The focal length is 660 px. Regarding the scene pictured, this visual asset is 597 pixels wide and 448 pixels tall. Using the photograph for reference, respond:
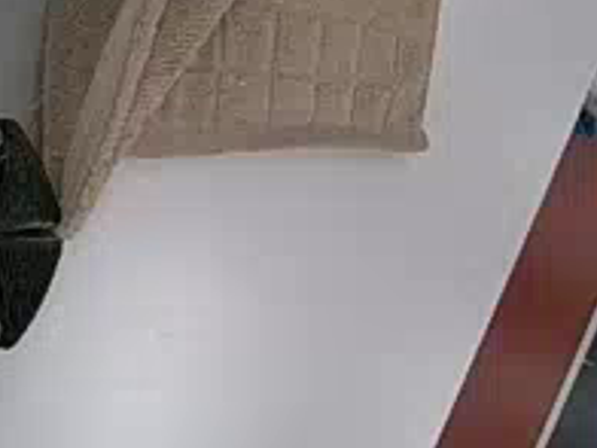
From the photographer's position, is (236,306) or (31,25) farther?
(236,306)

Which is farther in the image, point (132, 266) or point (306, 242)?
point (306, 242)

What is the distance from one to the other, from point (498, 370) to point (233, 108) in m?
2.213

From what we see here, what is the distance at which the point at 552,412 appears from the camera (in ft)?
9.023

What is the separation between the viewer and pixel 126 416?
324 millimetres

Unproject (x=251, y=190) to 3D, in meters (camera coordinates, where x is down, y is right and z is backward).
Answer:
(-0.017, -0.024, -0.336)

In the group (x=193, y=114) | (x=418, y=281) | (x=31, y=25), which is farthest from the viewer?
(x=418, y=281)

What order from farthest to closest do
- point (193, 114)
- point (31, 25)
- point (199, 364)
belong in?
1. point (199, 364)
2. point (193, 114)
3. point (31, 25)

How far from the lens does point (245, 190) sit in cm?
33.4

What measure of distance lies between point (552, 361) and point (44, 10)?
2682mm

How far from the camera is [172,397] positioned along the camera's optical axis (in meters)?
0.339

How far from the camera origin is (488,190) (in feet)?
1.564

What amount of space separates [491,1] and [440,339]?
0.777 ft

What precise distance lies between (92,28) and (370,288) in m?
0.242

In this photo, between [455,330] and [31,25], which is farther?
[455,330]

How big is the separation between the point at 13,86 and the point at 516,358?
2387 mm

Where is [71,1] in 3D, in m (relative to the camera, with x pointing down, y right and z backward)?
(-0.083, -0.085, -0.245)

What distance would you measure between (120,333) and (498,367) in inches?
86.78

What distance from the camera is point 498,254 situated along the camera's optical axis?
509 millimetres

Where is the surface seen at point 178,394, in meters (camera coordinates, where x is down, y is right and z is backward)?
(0.089, -0.063, -0.342)

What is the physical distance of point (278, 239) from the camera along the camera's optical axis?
358 millimetres

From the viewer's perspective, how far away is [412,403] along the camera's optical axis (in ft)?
1.608

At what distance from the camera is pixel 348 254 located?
0.397 meters
